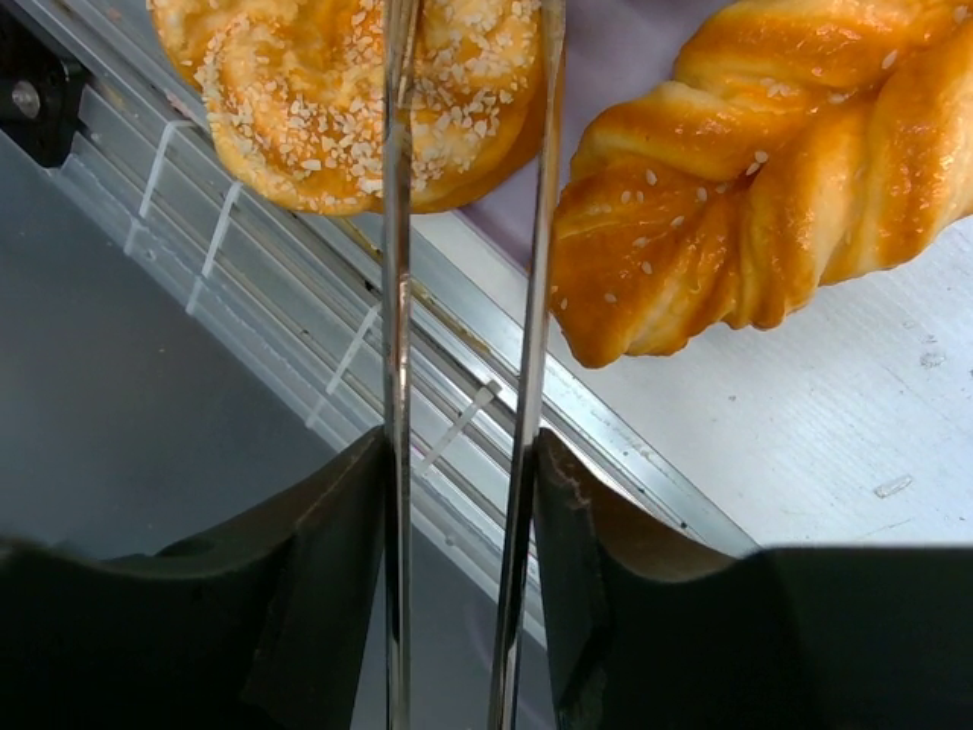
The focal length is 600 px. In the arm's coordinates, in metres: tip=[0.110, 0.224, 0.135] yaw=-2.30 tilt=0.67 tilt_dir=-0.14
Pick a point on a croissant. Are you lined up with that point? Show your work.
Croissant: at (798, 160)
Spot straight below the gripper: (563, 349)
Error right in the picture ≈ 0.068 m
Error up in the picture ≈ 0.067 m
Picture right, in the arm's axes = (cos(yaw), sin(yaw)) = (cos(-2.30), sin(-2.30)) = (-0.666, -0.746)
Picture up, in the arm's axes = (-sin(yaw), cos(yaw)) = (0.746, -0.666)
Move = error right · picture right + error up · picture up = 0.068 · (-0.666, -0.746) + 0.067 · (0.746, -0.666) = (0.005, -0.095) m
New position = tip + move = (0.110, 0.224) + (0.005, -0.095) = (0.115, 0.129) m
Distance to move = √(0.005² + (-0.095)²) = 0.095 m
Lined up (within 0.02 m)? 0.095 ≥ 0.02, so no
